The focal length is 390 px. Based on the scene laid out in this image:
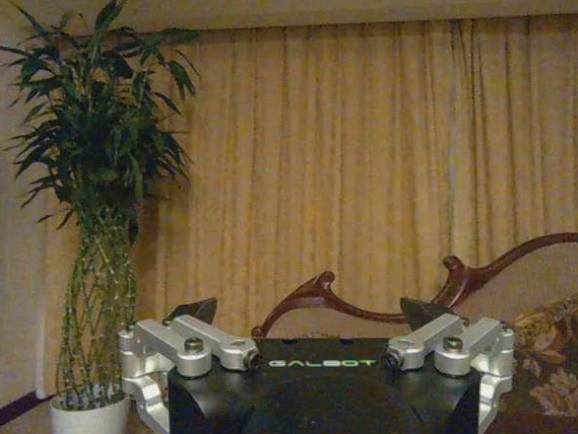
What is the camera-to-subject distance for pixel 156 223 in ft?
7.82

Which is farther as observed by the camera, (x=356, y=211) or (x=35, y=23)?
(x=356, y=211)

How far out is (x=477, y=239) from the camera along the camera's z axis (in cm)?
218.2

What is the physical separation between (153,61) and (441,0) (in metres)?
1.58

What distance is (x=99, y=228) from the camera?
171.2 centimetres

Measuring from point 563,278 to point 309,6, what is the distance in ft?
6.00

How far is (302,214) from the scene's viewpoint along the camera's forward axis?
2318 mm

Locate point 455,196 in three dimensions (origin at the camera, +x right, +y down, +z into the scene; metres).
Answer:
(0.959, -0.117, 2.222)

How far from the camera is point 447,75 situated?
226.7 cm

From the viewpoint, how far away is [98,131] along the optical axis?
1646mm

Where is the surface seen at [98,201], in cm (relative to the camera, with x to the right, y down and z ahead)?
(-83.5, -6.7, 169.6)

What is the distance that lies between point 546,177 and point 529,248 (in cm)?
76.3

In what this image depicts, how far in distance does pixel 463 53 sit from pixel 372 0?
65.3 centimetres

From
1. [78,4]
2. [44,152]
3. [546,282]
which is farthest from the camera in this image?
[78,4]

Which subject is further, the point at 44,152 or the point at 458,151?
the point at 458,151

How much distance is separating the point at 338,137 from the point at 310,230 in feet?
1.89

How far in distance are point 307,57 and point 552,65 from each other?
142.9cm

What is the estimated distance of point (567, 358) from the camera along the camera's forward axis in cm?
135.9

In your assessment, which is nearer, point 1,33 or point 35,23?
point 35,23

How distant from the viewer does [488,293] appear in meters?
1.67

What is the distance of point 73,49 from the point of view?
90.62 inches

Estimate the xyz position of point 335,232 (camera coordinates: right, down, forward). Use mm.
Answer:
(273, 90, 2295)

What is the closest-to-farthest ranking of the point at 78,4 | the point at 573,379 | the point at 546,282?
the point at 573,379
the point at 546,282
the point at 78,4
